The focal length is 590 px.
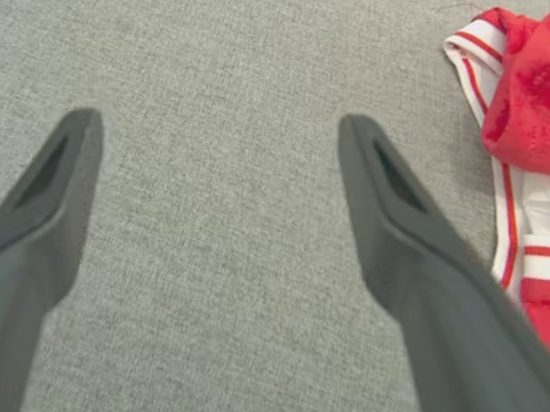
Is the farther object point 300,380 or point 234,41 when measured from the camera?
point 234,41

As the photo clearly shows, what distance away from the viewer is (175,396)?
0.19 meters

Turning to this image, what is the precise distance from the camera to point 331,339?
0.21m

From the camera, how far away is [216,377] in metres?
0.20

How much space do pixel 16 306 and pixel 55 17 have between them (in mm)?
198

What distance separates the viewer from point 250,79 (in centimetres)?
25.0

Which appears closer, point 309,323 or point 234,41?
point 309,323

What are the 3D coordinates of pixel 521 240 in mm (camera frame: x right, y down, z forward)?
(94, 12, 249)

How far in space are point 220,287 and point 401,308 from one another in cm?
12.8

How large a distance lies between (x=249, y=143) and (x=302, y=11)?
88 millimetres

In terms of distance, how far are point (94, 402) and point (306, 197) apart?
103 millimetres

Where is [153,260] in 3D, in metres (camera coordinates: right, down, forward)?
(-0.042, 0.018, 0.204)

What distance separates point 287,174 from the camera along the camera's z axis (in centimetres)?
23.3

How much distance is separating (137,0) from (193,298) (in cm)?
13.7

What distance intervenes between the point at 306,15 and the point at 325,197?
3.99 inches

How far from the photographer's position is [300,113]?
0.817 feet

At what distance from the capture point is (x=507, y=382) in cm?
6.9

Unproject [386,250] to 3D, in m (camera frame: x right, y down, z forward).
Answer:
(0.015, 0.006, 0.086)

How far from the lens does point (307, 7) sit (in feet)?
0.93

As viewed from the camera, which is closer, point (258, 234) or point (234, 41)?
point (258, 234)

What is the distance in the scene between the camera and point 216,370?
19.9 centimetres
